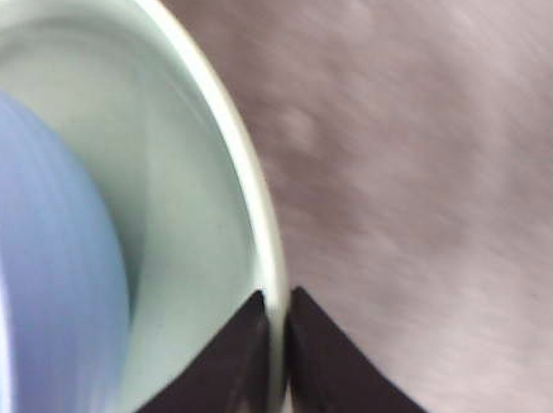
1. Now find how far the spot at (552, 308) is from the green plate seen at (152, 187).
12.0 cm
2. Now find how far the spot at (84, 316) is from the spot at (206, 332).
3.8 cm
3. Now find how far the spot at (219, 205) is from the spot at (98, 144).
4.9 cm
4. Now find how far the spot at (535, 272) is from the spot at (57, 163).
13.6 cm
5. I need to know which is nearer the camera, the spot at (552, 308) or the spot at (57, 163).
the spot at (57, 163)
